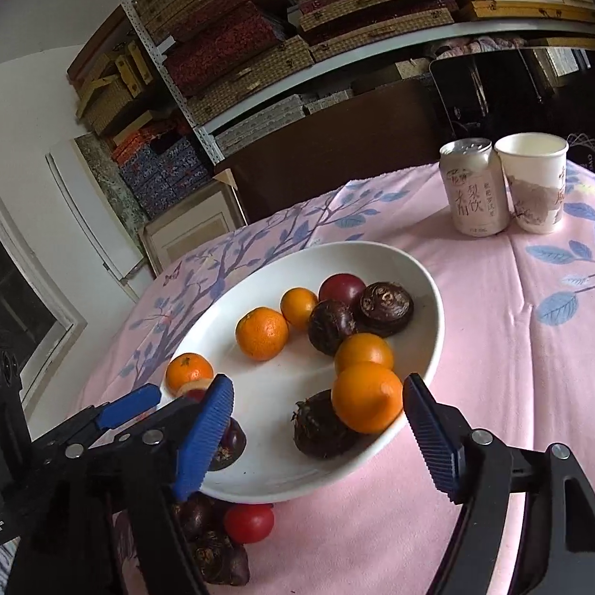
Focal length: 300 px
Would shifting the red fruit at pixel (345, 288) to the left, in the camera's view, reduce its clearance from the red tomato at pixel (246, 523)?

yes

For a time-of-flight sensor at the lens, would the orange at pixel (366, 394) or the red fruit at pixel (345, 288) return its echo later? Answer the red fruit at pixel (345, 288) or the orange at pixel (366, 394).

the red fruit

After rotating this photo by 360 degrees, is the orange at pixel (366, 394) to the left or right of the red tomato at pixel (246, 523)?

right

